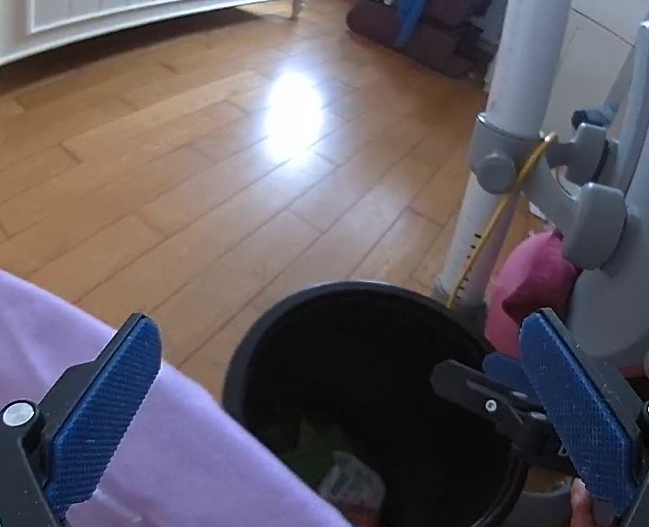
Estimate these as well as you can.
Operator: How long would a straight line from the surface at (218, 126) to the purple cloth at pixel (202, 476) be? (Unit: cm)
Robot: 130.8 centimetres
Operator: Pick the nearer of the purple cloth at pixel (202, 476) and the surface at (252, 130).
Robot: The purple cloth at pixel (202, 476)
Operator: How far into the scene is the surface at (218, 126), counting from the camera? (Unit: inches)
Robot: 53.0 inches
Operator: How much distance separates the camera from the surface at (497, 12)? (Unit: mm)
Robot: 2374 millimetres
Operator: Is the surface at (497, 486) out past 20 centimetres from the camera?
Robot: Yes
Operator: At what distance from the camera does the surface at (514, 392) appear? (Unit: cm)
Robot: 19.1 centimetres
